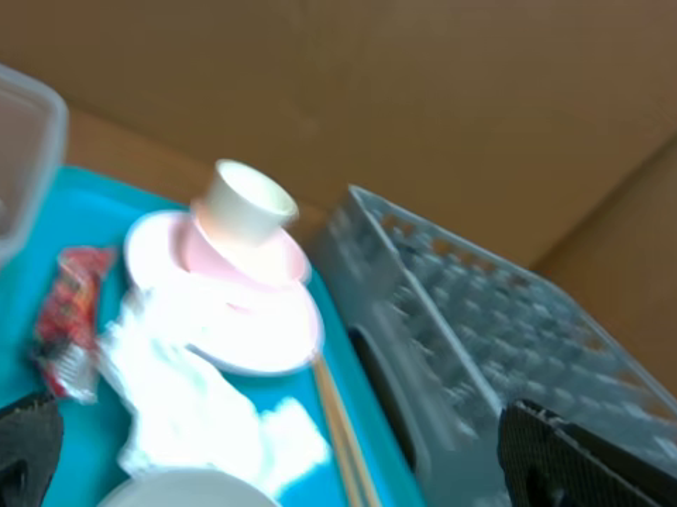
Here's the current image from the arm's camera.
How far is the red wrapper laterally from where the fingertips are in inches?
Left 4.8in

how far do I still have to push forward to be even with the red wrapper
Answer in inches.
5.3in

